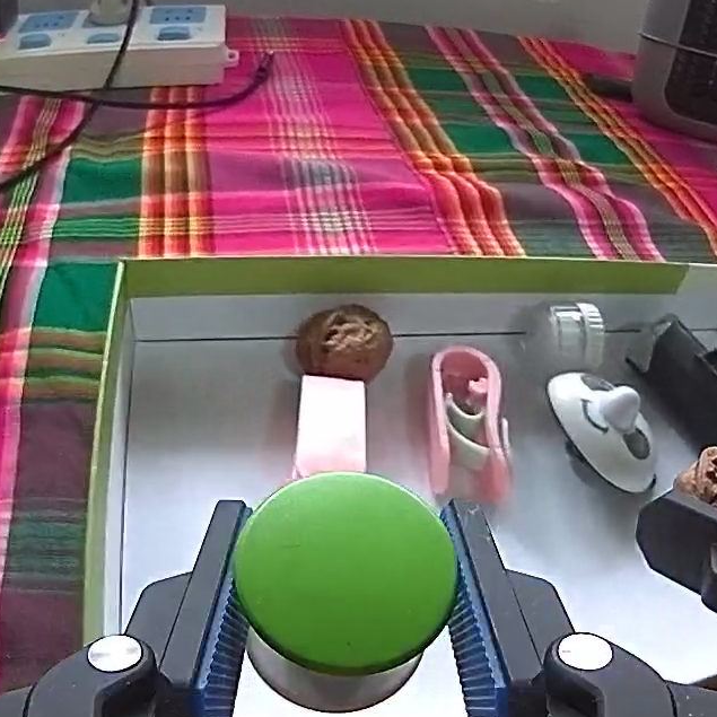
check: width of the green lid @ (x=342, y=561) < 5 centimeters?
Yes.
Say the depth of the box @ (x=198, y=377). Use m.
Approximately 0.217 meters.
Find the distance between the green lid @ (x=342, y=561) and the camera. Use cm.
That's 9.7 centimeters.
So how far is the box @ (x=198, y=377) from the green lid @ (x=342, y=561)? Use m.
Around 0.130 meters, point to point.
